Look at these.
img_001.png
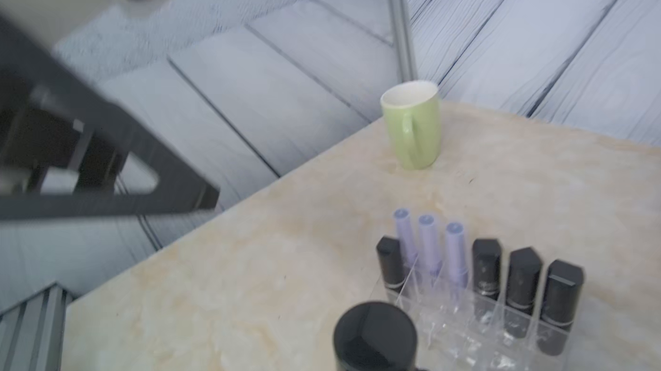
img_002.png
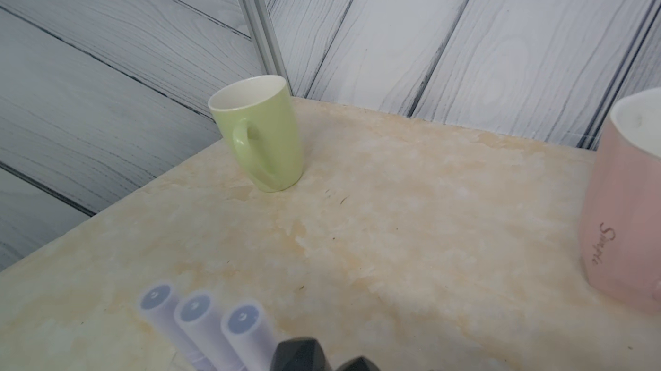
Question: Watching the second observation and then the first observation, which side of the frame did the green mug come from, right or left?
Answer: left

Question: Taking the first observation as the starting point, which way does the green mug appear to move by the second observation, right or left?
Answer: left

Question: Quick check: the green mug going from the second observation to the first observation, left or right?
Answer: right

